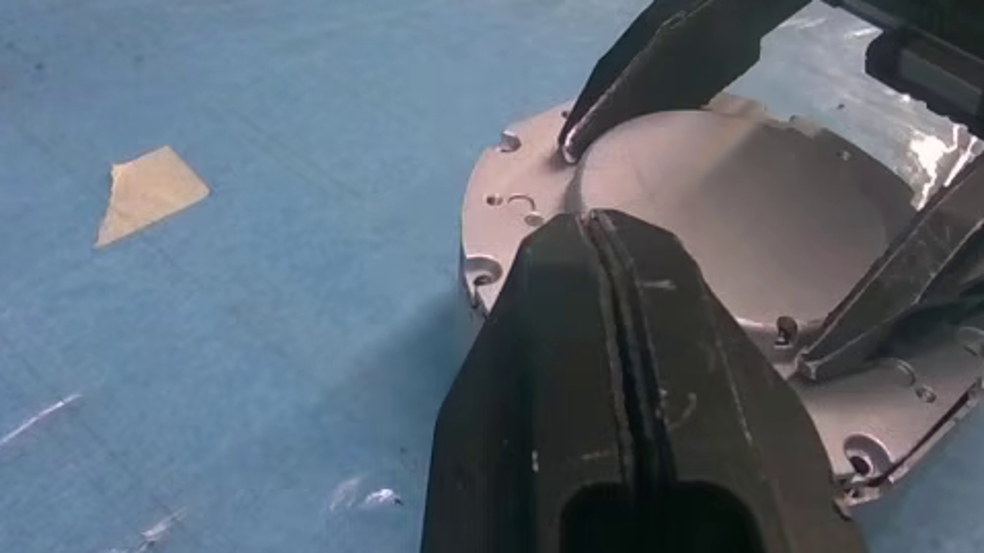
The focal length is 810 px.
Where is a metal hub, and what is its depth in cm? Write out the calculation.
Pixel: (783, 210)
Edge pixels: (500, 144), (981, 387)
Size in the image = √((981 − 500)² + (387 − 144)²) = 539 px
Actual size ≈ 9.1 cm
Depth = focal length × actual size / size in the image = 810 × 9.1 / 539 = 13.7 cm
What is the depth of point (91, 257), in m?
0.175
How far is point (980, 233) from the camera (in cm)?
11.0
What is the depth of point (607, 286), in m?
0.077
